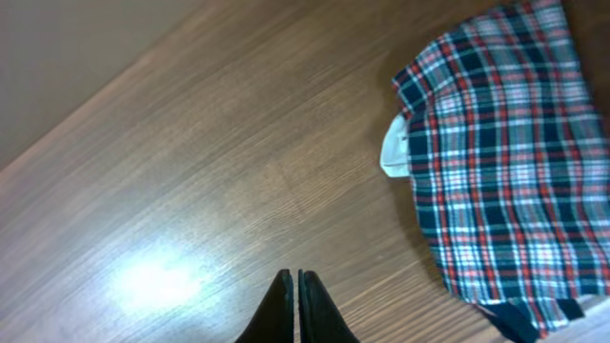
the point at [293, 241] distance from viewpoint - 42.7 centimetres
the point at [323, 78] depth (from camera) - 44.6 centimetres
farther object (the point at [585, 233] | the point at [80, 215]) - the point at [80, 215]
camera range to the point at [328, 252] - 41.5 centimetres
